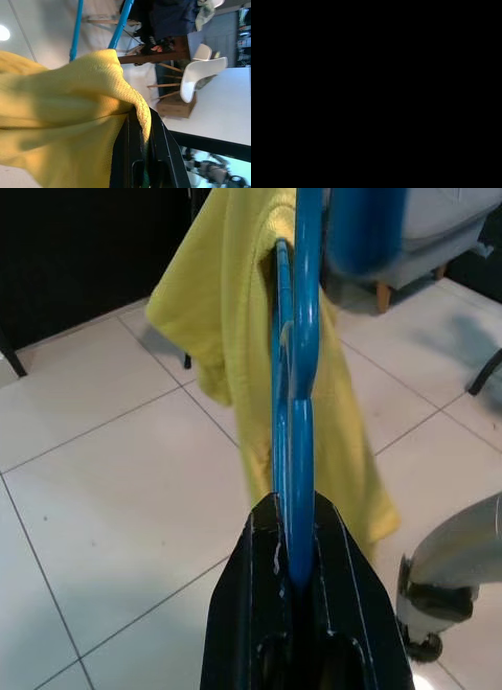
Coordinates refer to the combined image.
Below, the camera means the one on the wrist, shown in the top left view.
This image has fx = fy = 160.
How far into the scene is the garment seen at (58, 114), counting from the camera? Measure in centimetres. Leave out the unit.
11.3
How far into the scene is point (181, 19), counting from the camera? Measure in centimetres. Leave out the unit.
63.8
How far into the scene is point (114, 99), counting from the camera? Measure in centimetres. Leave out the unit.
9.2
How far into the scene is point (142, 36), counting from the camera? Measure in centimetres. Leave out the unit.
85.8
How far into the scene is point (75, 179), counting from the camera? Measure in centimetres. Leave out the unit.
10.6
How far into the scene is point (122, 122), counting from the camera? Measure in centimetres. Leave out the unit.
9.5
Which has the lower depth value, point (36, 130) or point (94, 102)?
point (94, 102)
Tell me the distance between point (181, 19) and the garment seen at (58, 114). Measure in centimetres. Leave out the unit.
66.6
